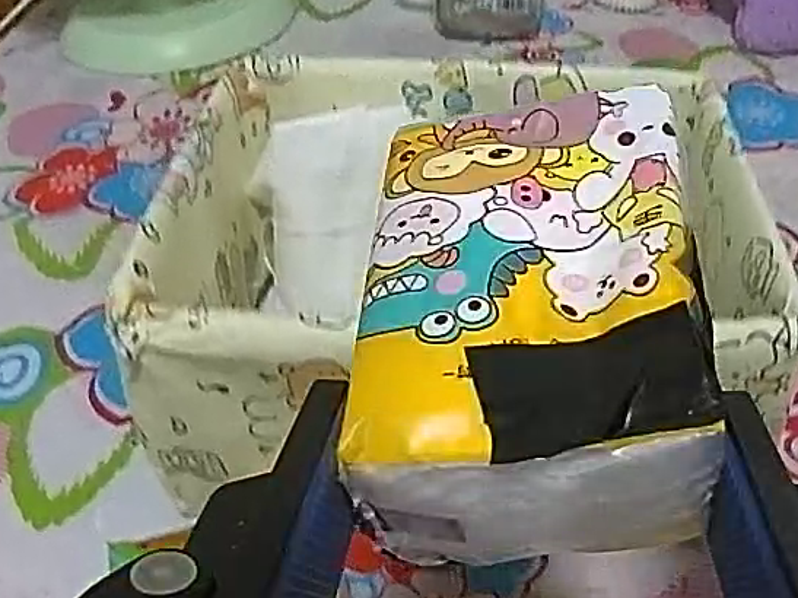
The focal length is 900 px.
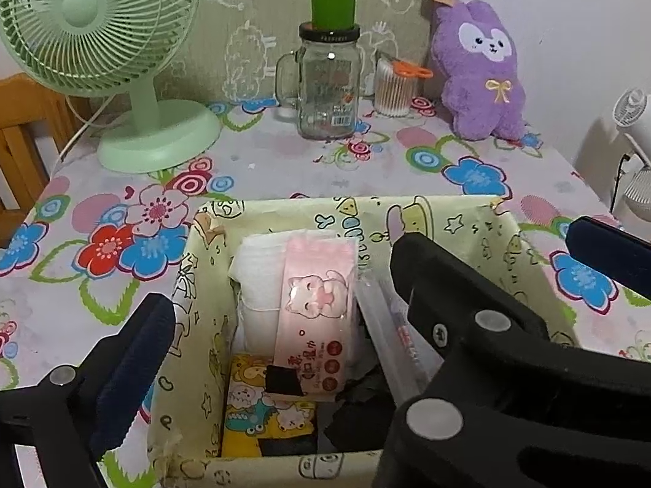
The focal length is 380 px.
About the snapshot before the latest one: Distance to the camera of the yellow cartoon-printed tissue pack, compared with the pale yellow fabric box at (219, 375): closer.
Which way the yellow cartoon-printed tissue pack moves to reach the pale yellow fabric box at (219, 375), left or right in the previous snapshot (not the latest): left.
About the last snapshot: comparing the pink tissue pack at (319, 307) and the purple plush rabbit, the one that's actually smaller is the pink tissue pack.
